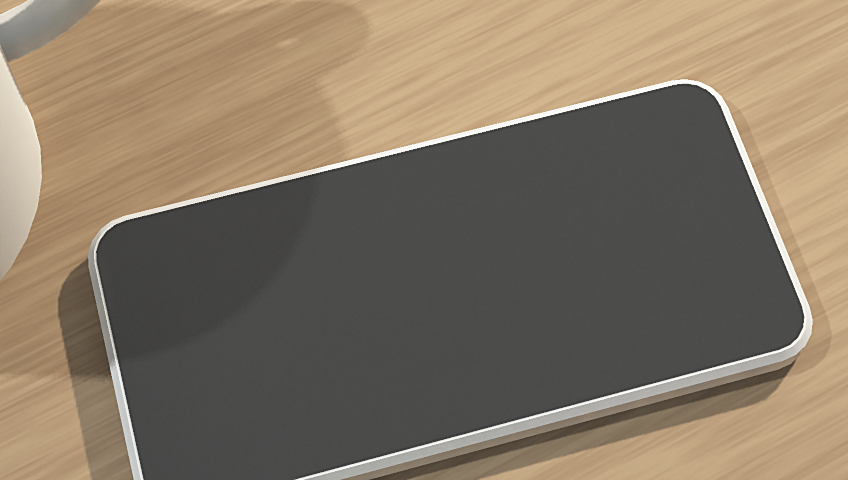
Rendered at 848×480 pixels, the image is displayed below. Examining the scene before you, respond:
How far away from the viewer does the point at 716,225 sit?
1.162ft

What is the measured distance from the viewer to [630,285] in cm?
34.8

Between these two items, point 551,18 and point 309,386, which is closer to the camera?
point 309,386

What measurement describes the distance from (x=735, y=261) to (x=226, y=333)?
0.107 m

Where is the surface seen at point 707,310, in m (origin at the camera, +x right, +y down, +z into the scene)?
(0.058, 0.015, 0.346)

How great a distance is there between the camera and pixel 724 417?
0.345 m

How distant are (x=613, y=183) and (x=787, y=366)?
0.173 ft

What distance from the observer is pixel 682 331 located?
1.128ft

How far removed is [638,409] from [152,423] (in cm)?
9.9

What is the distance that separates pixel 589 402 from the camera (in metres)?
0.338

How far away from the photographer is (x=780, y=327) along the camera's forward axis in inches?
13.55

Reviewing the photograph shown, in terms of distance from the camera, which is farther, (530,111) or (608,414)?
(530,111)

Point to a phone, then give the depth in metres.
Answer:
(446, 294), 0.347 metres

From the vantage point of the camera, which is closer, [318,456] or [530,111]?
[318,456]

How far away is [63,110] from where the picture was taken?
0.376 metres

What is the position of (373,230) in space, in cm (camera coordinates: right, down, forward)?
(-1.1, -0.2, 35.4)

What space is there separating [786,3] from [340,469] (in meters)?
0.152

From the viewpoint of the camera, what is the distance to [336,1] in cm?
38.8
